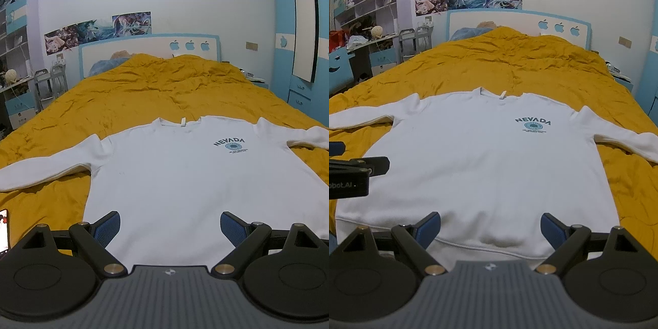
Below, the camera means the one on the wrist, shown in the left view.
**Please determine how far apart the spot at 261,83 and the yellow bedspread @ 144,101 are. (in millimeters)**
1446 mm.

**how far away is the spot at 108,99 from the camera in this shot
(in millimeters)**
1014 mm.

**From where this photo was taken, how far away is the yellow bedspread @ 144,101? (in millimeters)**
891 mm.

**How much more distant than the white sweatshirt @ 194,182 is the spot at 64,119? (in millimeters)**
413 mm.

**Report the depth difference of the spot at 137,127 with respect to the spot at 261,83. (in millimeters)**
-1037 mm.

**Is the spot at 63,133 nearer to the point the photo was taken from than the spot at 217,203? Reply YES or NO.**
NO.

